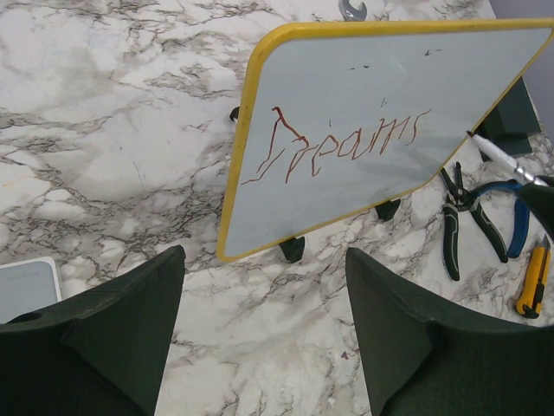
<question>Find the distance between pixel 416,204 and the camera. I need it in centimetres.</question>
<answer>45.4 cm.</answer>
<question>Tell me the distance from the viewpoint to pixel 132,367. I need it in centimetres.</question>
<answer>I'd estimate 9.7 cm.</answer>
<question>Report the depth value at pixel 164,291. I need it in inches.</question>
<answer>Around 4.8 in.</answer>
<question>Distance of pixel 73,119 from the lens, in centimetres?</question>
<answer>29.9 cm from the camera.</answer>
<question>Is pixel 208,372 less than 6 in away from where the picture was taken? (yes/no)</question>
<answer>No.</answer>
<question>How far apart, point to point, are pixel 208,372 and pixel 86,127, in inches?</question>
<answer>About 9.6 in.</answer>
